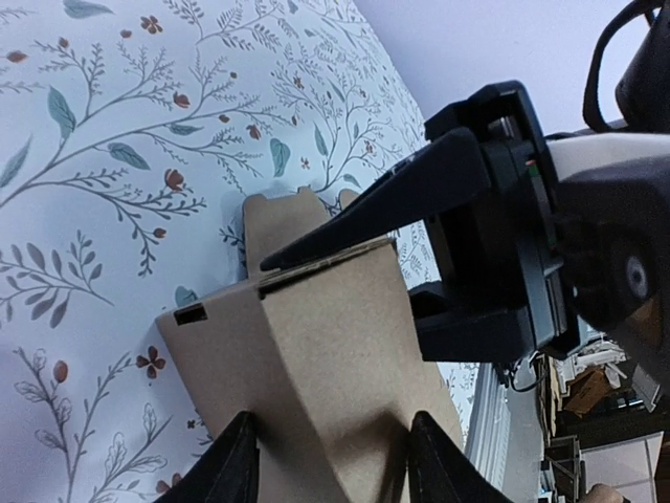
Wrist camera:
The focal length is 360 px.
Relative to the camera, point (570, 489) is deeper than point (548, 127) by 63.3 inches.
